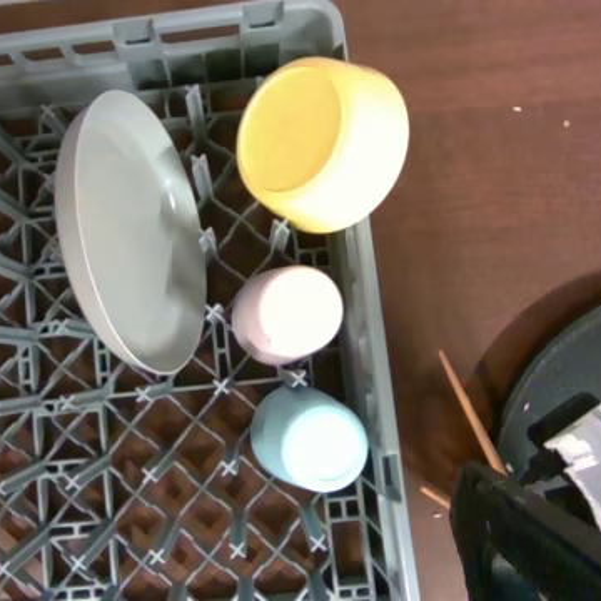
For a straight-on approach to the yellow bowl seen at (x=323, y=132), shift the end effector 6 centimetres to the right and 2 centimetres up.
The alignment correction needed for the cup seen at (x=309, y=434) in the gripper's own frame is 5 centimetres to the right and 16 centimetres down.
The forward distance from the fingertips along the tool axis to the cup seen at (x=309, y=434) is 20 centimetres.
